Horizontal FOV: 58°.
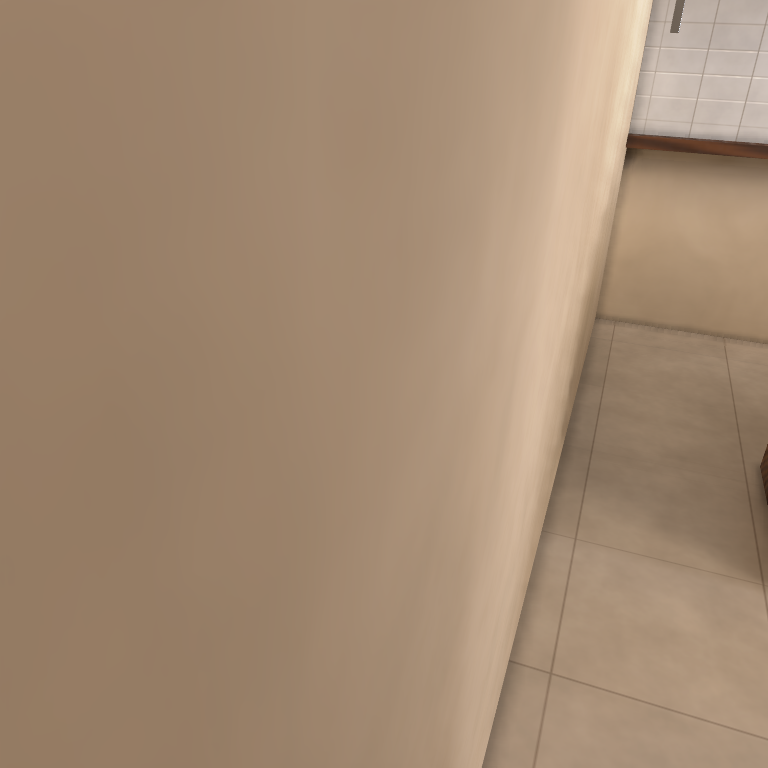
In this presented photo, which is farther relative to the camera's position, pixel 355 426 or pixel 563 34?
pixel 563 34

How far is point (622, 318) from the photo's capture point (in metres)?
3.457

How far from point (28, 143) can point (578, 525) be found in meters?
2.132

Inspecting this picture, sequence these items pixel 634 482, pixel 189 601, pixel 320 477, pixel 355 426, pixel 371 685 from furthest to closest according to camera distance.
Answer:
pixel 634 482 > pixel 371 685 > pixel 355 426 > pixel 320 477 > pixel 189 601

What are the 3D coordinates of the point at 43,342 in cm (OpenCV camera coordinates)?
(-5.1, -0.6, 10.5)

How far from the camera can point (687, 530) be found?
2.071m

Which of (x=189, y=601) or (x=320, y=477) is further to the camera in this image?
(x=320, y=477)

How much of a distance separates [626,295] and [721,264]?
1.431 ft

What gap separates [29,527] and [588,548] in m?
2.039

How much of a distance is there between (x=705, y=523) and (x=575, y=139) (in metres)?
1.646

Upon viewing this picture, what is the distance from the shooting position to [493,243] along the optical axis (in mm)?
442

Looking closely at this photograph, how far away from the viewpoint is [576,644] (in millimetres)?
1686

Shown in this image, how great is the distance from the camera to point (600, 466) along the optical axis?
92.66 inches

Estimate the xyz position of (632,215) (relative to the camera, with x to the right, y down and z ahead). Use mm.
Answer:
(1159, -786, 3228)

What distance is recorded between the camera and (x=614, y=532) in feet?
6.743

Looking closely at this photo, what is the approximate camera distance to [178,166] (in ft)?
0.417

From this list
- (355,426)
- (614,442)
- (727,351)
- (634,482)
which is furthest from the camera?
(727,351)

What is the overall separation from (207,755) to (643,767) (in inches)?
59.88

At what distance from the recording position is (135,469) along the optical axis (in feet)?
0.433

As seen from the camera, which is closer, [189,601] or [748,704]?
[189,601]

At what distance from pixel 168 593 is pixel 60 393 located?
0.061 metres

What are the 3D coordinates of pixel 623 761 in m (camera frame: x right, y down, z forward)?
(0.493, 0.777, 1.425)

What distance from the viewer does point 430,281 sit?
0.312 metres
